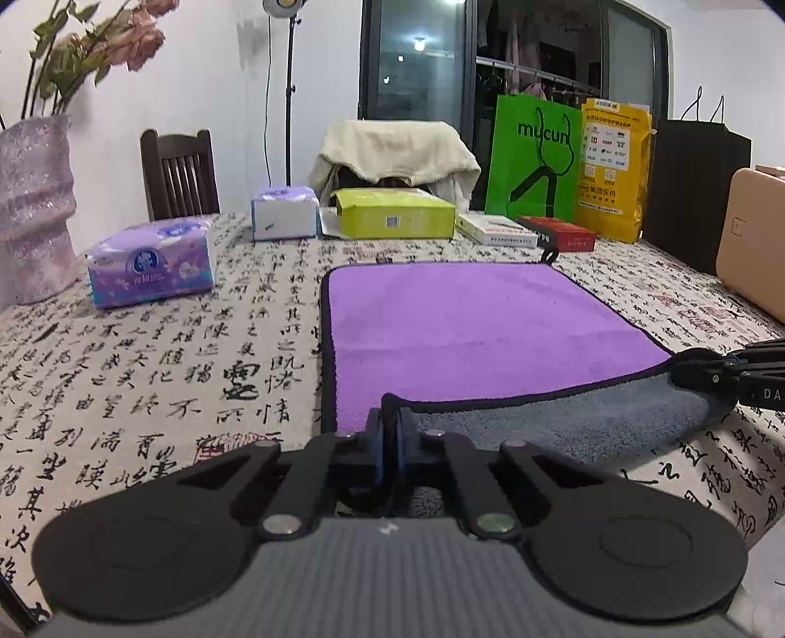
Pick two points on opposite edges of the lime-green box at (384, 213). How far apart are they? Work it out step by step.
True size ≈ 17.4 cm
Endpoints: (337, 213), (455, 213)
Size in pixels = 455 - 337 = 118 px
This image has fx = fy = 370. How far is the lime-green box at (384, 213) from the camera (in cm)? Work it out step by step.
Distance = focal length · true size / size in pixels = 370 · 17.4 / 118 = 54.6 cm
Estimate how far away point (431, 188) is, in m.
1.43
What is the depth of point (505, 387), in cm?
21.7
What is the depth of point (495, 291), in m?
0.35
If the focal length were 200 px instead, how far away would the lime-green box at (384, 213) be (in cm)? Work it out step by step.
Distance = focal length · true size / size in pixels = 200 · 17.4 / 118 = 29.5 cm
